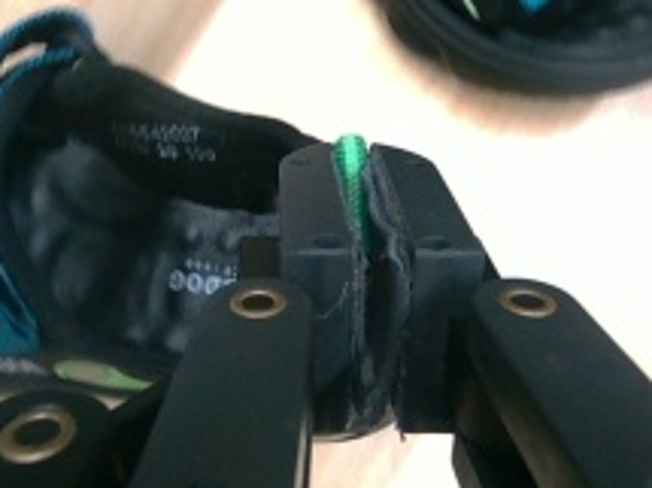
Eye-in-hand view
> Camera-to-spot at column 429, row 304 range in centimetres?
8.8 centimetres
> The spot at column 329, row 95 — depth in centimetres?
21.7 centimetres
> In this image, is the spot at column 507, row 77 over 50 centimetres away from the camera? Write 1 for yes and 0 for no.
0
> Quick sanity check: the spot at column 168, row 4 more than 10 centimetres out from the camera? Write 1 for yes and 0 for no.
1
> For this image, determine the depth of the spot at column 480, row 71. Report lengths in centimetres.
20.3 centimetres
